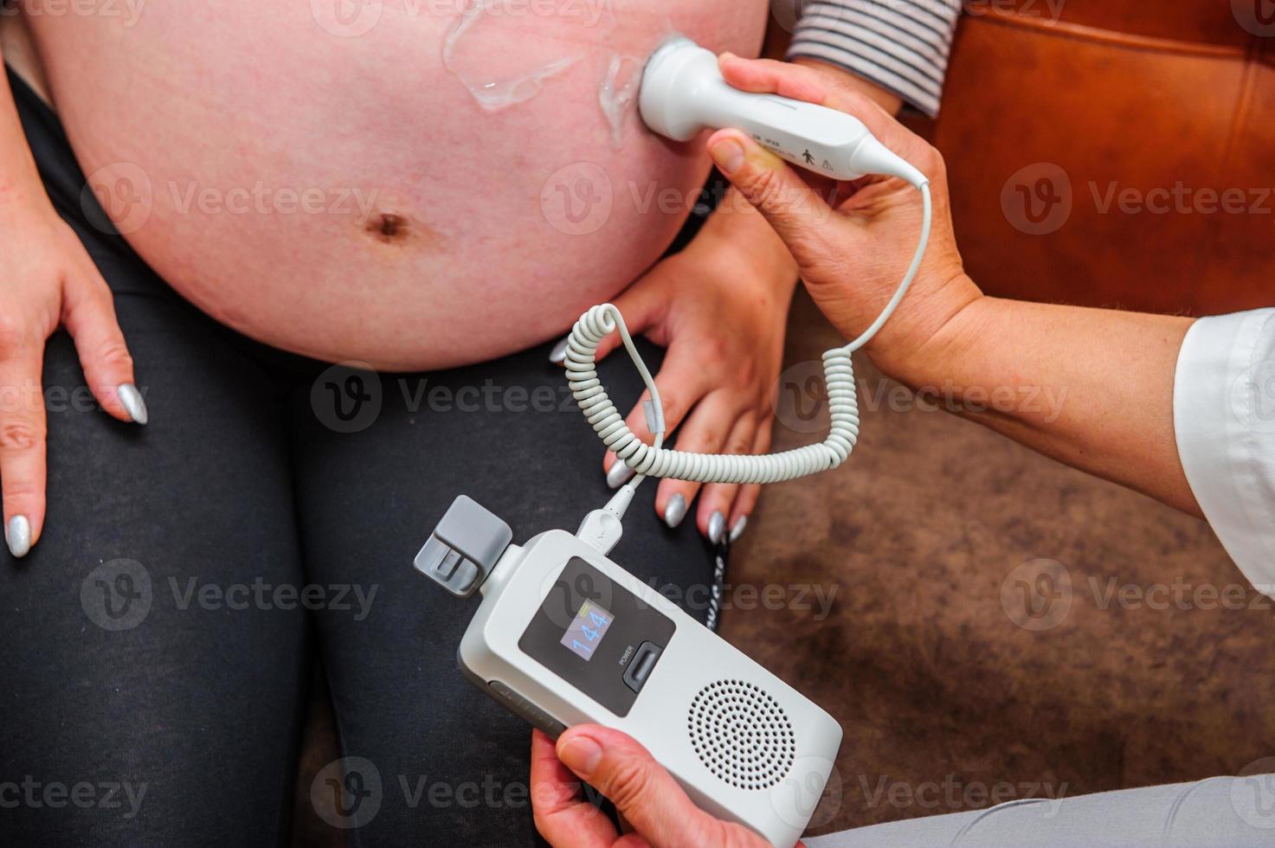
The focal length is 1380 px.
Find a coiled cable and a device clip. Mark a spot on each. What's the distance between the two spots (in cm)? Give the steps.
Coiled cable: at (720, 463), depth ≈ 58.6 cm
Device clip: at (464, 547), depth ≈ 53.4 cm
Difference in the image plane ≈ 10.7 cm
Depth difference = 58.6 - 53.4 = 5.2 cm
Straight-line distance = √(difference in the image plane² + depth difference²) = √(10.7² + 5.2²) = 11.9 cm
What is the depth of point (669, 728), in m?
0.549
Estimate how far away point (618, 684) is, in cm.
54.9
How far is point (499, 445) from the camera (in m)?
0.673
